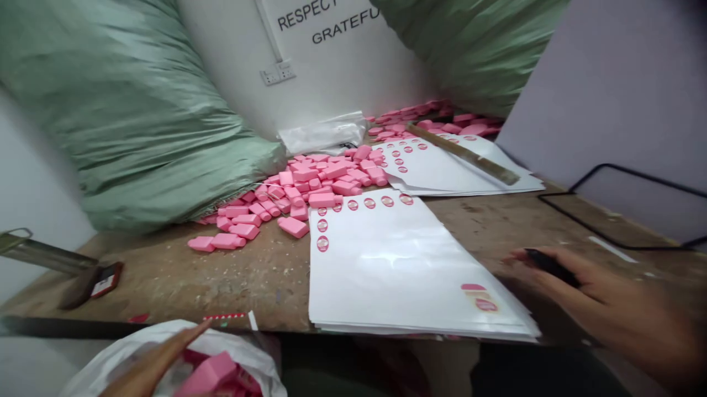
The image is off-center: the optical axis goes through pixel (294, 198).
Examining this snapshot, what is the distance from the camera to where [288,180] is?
0.542 meters

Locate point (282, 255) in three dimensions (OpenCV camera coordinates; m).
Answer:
(-0.028, 0.172, 0.391)

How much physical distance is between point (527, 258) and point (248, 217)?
501 mm

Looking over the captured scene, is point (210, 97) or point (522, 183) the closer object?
point (522, 183)

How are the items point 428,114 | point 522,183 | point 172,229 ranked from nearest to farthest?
point 522,183, point 172,229, point 428,114

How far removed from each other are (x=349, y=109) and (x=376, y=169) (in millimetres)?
714

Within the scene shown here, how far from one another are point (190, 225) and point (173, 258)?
0.165 meters

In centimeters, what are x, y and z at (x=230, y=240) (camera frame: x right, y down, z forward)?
(-16.8, 14.5, 44.9)

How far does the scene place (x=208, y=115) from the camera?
0.644 m

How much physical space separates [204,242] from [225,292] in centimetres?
18.2

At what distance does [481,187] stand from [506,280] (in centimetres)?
26.8

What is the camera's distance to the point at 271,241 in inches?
17.26

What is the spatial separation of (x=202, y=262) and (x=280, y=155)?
48.4 cm

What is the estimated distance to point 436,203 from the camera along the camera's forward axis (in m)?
0.392

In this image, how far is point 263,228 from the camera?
491mm

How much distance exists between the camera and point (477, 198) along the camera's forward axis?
382mm

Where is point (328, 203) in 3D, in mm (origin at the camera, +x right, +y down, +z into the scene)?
(87, 18, 444)

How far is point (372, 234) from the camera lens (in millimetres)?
345

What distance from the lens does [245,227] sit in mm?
466

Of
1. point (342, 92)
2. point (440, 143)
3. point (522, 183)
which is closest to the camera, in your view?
point (522, 183)

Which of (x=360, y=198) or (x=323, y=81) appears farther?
(x=323, y=81)

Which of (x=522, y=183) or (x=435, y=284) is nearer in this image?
(x=435, y=284)

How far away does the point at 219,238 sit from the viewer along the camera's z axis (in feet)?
1.521
